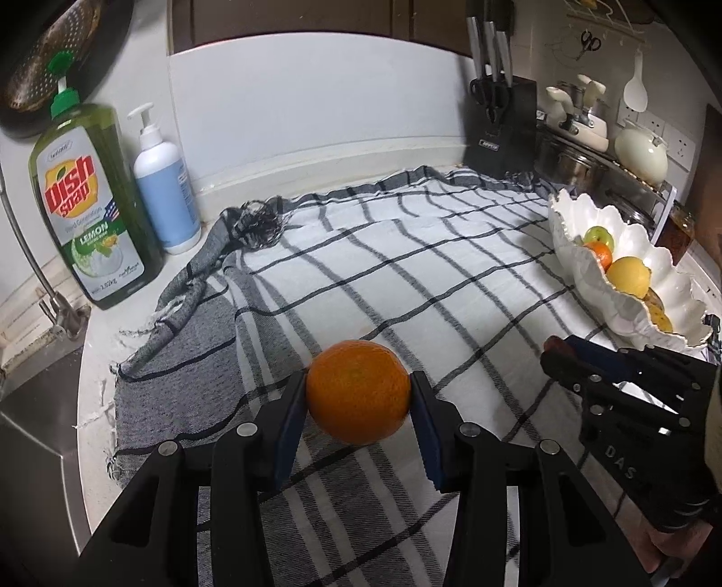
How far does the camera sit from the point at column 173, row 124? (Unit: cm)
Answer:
22.9 cm from the camera.
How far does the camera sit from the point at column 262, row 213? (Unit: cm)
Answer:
It's roughly 28.4 cm from the lens.
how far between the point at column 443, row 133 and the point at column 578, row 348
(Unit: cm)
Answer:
roughly 48.7 cm
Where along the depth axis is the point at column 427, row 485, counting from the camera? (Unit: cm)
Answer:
Looks like 13.0 cm.
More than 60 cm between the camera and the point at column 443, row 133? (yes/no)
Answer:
no
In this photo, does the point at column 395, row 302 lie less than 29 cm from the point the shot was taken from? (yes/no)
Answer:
yes
